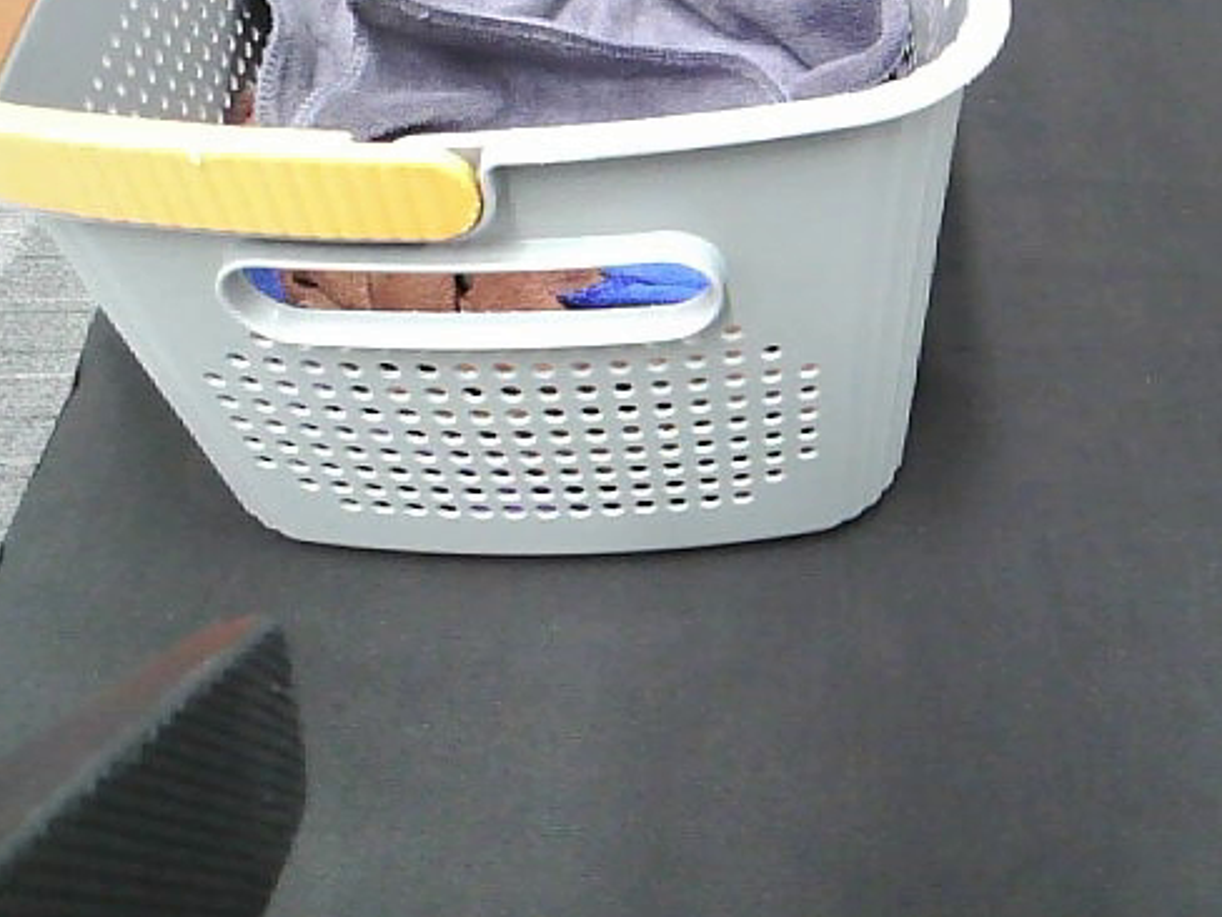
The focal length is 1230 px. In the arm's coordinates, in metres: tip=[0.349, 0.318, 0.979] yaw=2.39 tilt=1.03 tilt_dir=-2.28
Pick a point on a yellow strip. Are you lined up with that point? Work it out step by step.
Yellow strip: pixel (234, 186)
Where the gripper would land if lowered vertically: below the image
Gap right in the image ≈ -0.119 m
Gap up in the image ≈ 0.146 m
Image right, in the arm's axes = (cos(yaw), sin(yaw)) = (cos(2.39), sin(2.39)) = (-0.731, 0.683)
Image up, in the arm's axes = (-sin(yaw), cos(yaw)) = (-0.683, -0.731)
Move = gap right × image right + gap up × image up = -0.119 × (-0.731, 0.683) + 0.146 × (-0.683, -0.731) = (-0.013, -0.188) m
Target = tip + move = (0.349, 0.318) + (-0.013, -0.188) = (0.336, 0.130) m
Length of the move = √((-0.013)² + (-0.188)²) = 0.188 m
Lined up (within 0.02 m)? 0.188 ≥ 0.02, so no
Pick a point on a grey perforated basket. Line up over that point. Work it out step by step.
Grey perforated basket: pixel (559, 437)
Where the gripper would land if lowered vertically: below the image
Gap right in the image ≈ -0.069 m
Gap up in the image ≈ 0.153 m
Image right, in the arm's axes = (cos(yaw), sin(yaw)) = (cos(2.39), sin(2.39)) = (-0.731, 0.683)
Image up, in the arm's axes = (-sin(yaw), cos(yaw)) = (-0.683, -0.731)
Move = gap right × image right + gap up × image up = -0.069 × (-0.731, 0.683) + 0.153 × (-0.683, -0.731) = (-0.054, -0.159) m
Target = tip + move = (0.349, 0.318) + (-0.054, -0.159) = (0.295, 0.159) m
Length of the move = √((-0.054)² + (-0.159)²) = 0.168 m
Lined up before the move (within 0.02 m)? 0.168 ≥ 0.02, so no
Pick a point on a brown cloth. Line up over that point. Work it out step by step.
Brown cloth: pixel (394, 289)
Where the gripper would land if lowered vertically: below the image
Gap right in the image ≈ -0.137 m
Gap up in the image ≈ 0.230 m
Image right, in the arm's axes = (cos(yaw), sin(yaw)) = (cos(2.39), sin(2.39)) = (-0.731, 0.683)
Image up, in the arm's axes = (-sin(yaw), cos(yaw)) = (-0.683, -0.731)
Move = gap right × image right + gap up × image up = -0.137 × (-0.731, 0.683) + 0.230 × (-0.683, -0.731) = (-0.057, -0.262) m
Target = tip + move = (0.349, 0.318) + (-0.057, -0.262) = (0.292, 0.056) m
Length of the move = √((-0.057)² + (-0.262)²) = 0.268 m
Lined up before the move (within 0.02 m)? 0.268 ≥ 0.02, so no
